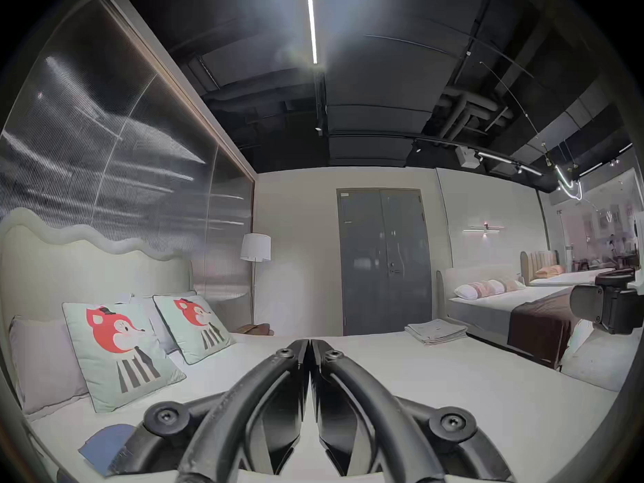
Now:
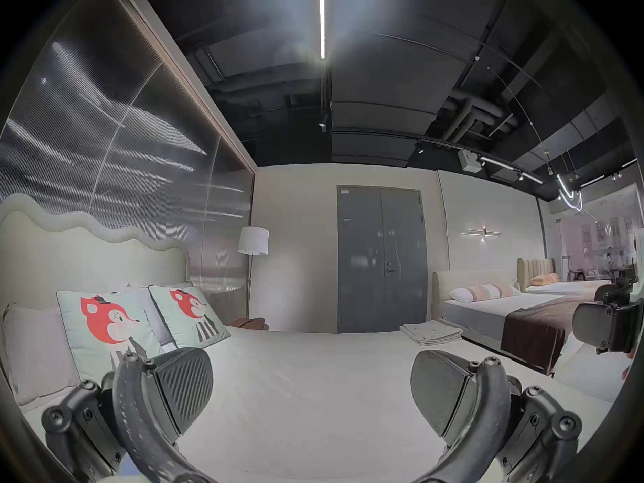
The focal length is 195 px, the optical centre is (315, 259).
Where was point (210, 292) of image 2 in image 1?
[215, 300]
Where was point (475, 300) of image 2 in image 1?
[480, 296]
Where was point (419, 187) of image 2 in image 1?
[419, 186]
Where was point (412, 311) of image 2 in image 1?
[417, 310]
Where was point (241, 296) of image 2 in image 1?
[245, 303]
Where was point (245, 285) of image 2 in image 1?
[249, 291]
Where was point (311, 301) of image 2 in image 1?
[316, 305]
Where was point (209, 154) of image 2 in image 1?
[208, 163]
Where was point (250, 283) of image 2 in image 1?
[254, 290]
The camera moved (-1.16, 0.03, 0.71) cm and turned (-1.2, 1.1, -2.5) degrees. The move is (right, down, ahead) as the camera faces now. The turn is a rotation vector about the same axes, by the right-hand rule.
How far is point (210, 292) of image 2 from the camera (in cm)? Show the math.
Same point in image 1: (215, 300)
Lens distortion: too large to triangulate
Depth ≈ 186.5 cm
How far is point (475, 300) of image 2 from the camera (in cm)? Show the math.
Same point in image 1: (480, 296)
Lens distortion: too large to triangulate
Depth ≈ 206.2 cm
